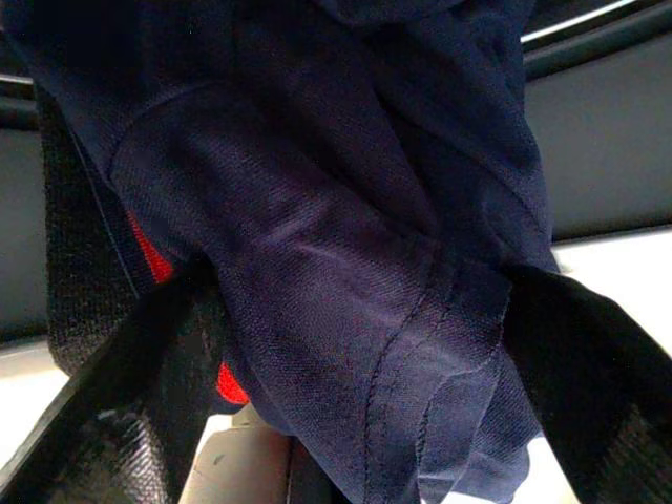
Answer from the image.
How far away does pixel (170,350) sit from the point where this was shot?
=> 6.5 centimeters.
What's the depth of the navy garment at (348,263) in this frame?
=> 8.3 centimeters.
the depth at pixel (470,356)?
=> 8.9 centimeters.
